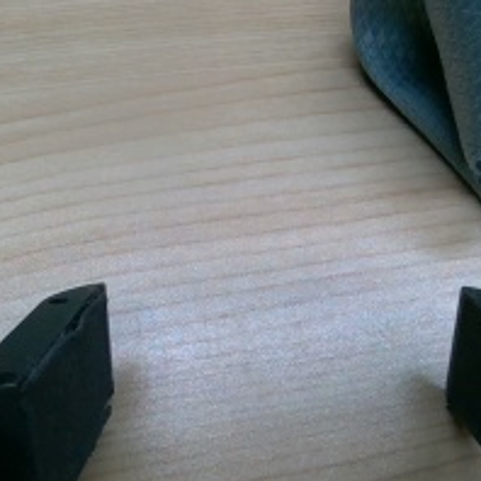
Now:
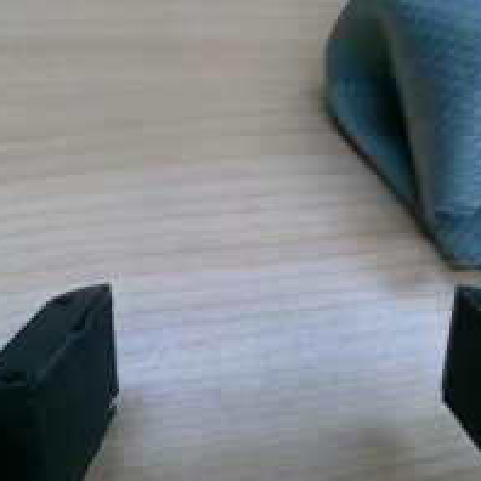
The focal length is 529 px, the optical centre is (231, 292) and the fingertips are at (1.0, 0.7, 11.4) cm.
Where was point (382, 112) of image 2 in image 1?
[416, 62]
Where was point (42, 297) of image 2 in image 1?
[61, 274]
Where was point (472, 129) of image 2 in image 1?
out of view
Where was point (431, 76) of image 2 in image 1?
[469, 8]
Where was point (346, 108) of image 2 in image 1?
[375, 60]
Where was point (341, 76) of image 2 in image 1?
[368, 25]
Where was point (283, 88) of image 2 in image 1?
[307, 45]
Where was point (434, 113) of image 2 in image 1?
[473, 50]
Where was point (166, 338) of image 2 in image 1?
[189, 312]
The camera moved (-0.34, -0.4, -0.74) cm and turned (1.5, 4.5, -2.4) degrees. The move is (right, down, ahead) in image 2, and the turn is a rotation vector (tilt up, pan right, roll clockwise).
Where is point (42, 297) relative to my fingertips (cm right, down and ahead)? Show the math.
Same point in image 1: (61, 274)
Lens distortion: small
Without the rotation = (61, 274) rotated by (-1.5, -4.5, 2.4) degrees = (15, 279)
Parallax in x = 15 − 42 = -27 px
Pixels from centre = 15 − 231 = -216 px
Depth = (focal length × move right − pixels from centre × move ahead) ÷ parallax = (529 × (-0.34) − (-216) × (-0.74)) ÷ (-27) = (-179.86 − 159.84) ÷ (-27) = -339.7 ÷ (-27) = 12.6 cm
Right of the camera = (x − centre x) × depth ÷ focal length = (42 − 231) × 12.6 ÷ 529 = -4.5 cm
Down from the camera = (y − centre y) × depth ÷ focal length = (297 − 292) × 12.6 ÷ 529 = 0.1 cm
Offset = (right, down, depth) − fingertips = (-4.5, 0.1, 12.6) − (1.0, 0.7, 11.4) = (-5.5, -0.6, 1.2) cm
Would closing now pinch that exact spot? no
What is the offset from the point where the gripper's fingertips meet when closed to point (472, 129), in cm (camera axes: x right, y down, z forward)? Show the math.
Same point in image 1: out of view, so can't triangulate
Depth ≈ 12.4 cm
Right of the camera = (x − centre x) × depth ÷ focal length = (472 − 231) × 12.4 ÷ 529 = 5.6 cm
Down from the camera = (y − centre y) × depth ÷ focal length = (129 − 292) × 12.4 ÷ 529 = -3.8 cm
Offset = (right, down, depth) − fingertips = (5.6, -3.8, 12.4) − (1.0, 0.7, 11.4) = (4.6, -4.5, 1.0) cm
Would closing now pinch that exact spot? no
